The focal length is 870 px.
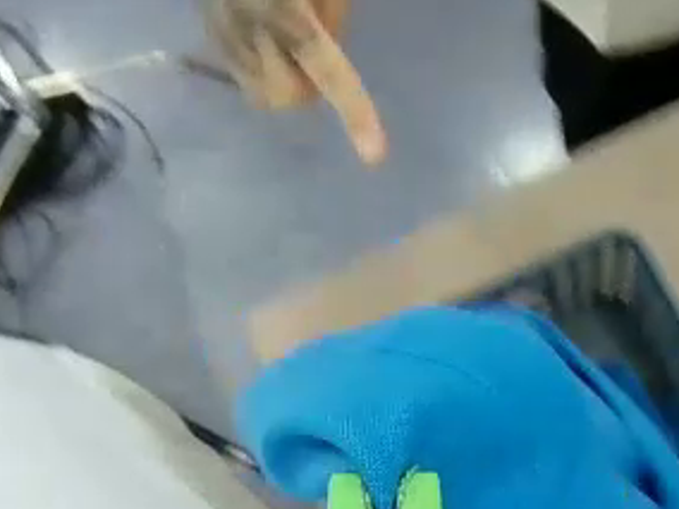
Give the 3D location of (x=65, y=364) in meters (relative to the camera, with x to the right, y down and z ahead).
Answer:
(-0.563, 0.219, 1.711)

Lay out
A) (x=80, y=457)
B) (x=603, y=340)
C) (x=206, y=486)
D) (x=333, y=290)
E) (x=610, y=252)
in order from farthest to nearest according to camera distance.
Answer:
(x=206, y=486)
(x=80, y=457)
(x=333, y=290)
(x=603, y=340)
(x=610, y=252)

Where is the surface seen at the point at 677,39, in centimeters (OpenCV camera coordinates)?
(32.0, -21.0, 77.3)

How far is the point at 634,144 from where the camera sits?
663 mm

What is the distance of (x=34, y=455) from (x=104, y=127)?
0.92 metres

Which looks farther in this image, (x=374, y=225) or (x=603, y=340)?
(x=374, y=225)

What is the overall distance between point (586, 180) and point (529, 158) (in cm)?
96.9

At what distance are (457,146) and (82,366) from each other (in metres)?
0.87

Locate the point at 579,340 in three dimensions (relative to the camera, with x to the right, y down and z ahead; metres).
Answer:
(0.175, 0.063, 0.618)

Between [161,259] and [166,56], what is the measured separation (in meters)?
0.49

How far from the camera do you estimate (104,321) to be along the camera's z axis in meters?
1.77

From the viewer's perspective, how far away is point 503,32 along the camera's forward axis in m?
1.71

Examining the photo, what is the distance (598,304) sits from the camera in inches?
24.51

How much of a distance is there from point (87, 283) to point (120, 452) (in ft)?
1.51

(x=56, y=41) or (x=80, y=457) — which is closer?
(x=80, y=457)

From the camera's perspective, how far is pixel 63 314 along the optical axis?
5.939ft

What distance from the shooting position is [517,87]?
1.66 metres

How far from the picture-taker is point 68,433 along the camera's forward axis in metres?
1.40

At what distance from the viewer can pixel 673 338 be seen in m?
0.52

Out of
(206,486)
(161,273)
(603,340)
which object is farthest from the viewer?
(161,273)

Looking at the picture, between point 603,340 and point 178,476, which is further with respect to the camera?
point 178,476

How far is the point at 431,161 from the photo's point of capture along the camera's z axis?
5.461 ft

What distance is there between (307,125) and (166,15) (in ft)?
1.65
